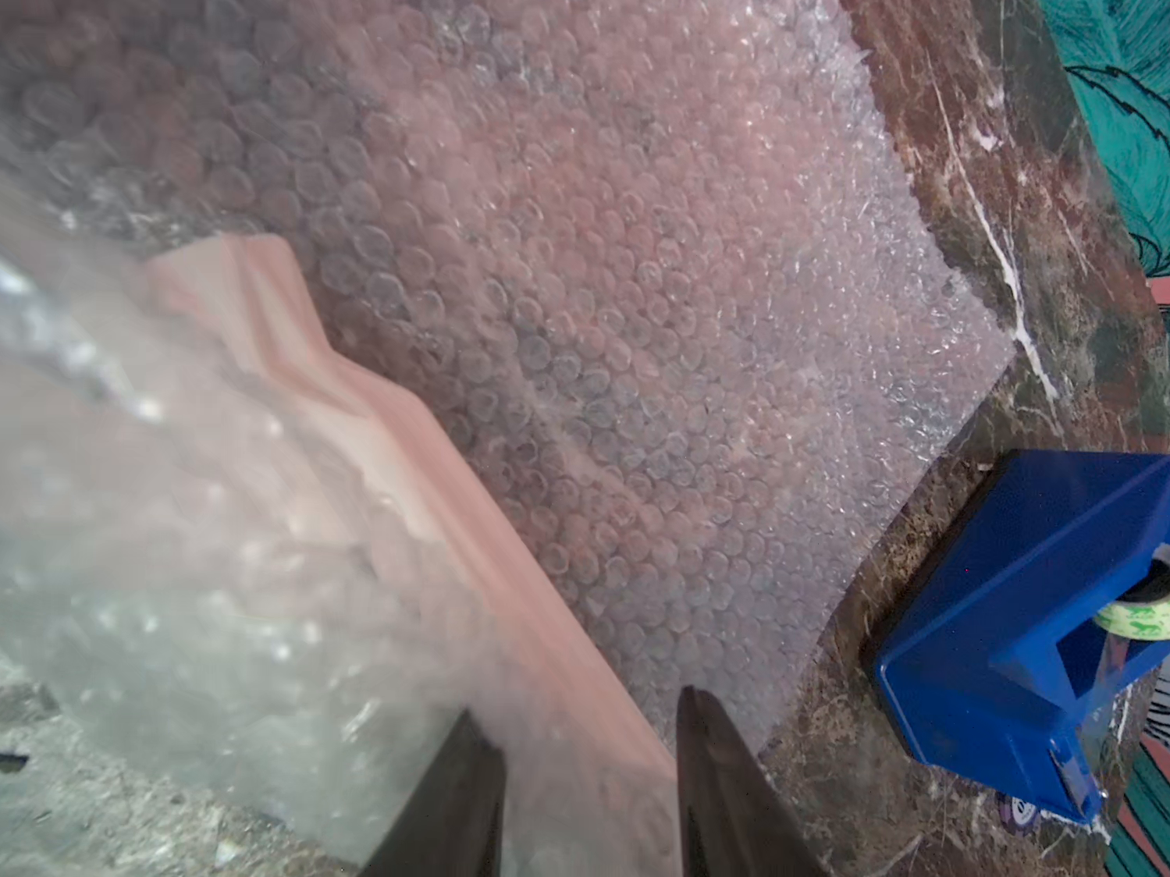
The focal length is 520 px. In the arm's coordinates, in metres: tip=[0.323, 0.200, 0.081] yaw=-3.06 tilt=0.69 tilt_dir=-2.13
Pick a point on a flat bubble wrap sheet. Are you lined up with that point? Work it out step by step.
Flat bubble wrap sheet: pixel (656, 264)
Where the gripper would land if lowered vertically: (492, 621)
Error right in the image ≈ 0.052 m
Error up in the image ≈ 0.105 m
Image right, in the arm's axes = (cos(yaw), sin(yaw)) = (cos(-3.06), sin(-3.06)) = (-0.997, -0.082)
Image up, in the arm's axes = (-sin(yaw), cos(yaw)) = (0.082, -0.997)
Move = error right * image right + error up * image up = 0.052 * (-0.997, -0.082) + 0.105 * (0.082, -0.997) = (-0.043, -0.109) m
Target = tip + move = (0.323, 0.200) + (-0.043, -0.109) = (0.280, 0.091) m
Length of the move = sqrt((-0.043)^2 + (-0.109)^2) = 0.117 m
Lined up (within 0.02 m)? 0.117 >= 0.02, so no
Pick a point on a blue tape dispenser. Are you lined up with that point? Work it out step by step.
Blue tape dispenser: pixel (1023, 612)
Where the gripper would land if lowered vertically: (492, 621)
Error right in the image ≈ 0.205 m
Error up in the image ≈ -0.011 m
Image right, in the arm's axes = (cos(yaw), sin(yaw)) = (cos(-3.06), sin(-3.06)) = (-0.997, -0.082)
Image up, in the arm's axes = (-sin(yaw), cos(yaw)) = (0.082, -0.997)
Move = error right * image right + error up * image up = 0.205 * (-0.997, -0.082) + (-0.011) * (0.082, -0.997) = (-0.205, -0.006) m
Target = tip + move = (0.323, 0.200) + (-0.205, -0.006) = (0.118, 0.194) m
Length of the move = sqrt((-0.205)^2 + (-0.006)^2) = 0.205 m
Lined up (within 0.02 m)? 0.205 >= 0.02, so no
